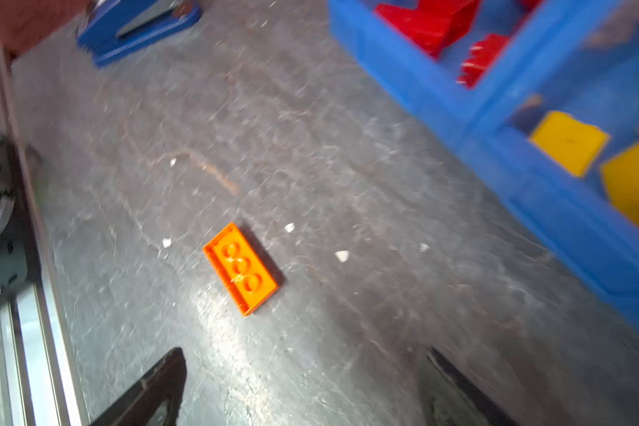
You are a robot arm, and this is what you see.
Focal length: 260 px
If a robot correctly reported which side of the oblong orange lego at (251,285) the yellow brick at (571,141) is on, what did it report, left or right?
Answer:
Right
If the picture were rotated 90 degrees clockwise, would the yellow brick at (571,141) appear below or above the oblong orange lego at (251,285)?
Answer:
Below
